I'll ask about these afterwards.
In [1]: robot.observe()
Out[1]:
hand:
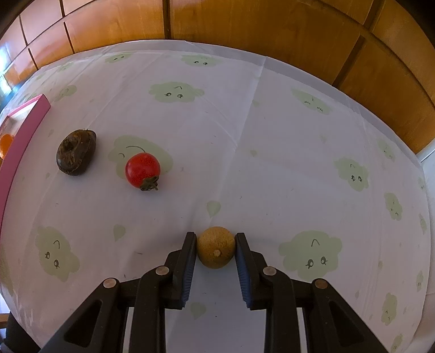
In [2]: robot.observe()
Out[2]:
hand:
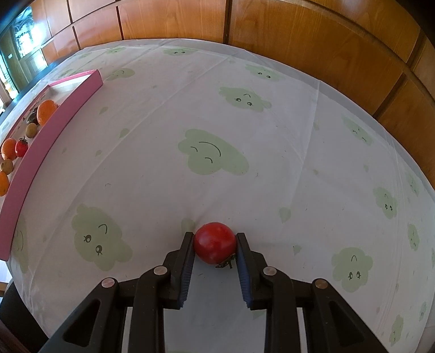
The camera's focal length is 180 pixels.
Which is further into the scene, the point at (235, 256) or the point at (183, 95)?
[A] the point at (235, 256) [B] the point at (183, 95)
[B] the point at (183, 95)
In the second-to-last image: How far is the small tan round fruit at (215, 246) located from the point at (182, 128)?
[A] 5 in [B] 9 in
[A] 5 in
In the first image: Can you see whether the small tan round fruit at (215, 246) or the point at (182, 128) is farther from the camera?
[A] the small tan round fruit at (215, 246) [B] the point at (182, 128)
[B] the point at (182, 128)
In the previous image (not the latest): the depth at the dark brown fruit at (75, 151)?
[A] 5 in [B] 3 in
[A] 5 in
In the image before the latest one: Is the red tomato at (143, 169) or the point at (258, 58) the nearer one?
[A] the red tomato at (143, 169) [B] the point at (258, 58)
[A] the red tomato at (143, 169)
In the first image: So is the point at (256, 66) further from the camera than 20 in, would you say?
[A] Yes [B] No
[B] No
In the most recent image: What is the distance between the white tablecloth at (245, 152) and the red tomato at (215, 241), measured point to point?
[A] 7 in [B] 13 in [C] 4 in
[C] 4 in
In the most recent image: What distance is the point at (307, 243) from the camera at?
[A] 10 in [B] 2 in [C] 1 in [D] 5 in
[D] 5 in
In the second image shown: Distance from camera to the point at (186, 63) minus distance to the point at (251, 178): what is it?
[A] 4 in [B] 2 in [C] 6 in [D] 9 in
[A] 4 in
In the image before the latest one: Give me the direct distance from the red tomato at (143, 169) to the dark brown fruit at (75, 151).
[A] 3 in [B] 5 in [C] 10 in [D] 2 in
[A] 3 in
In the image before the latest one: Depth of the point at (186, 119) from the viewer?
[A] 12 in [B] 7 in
[B] 7 in
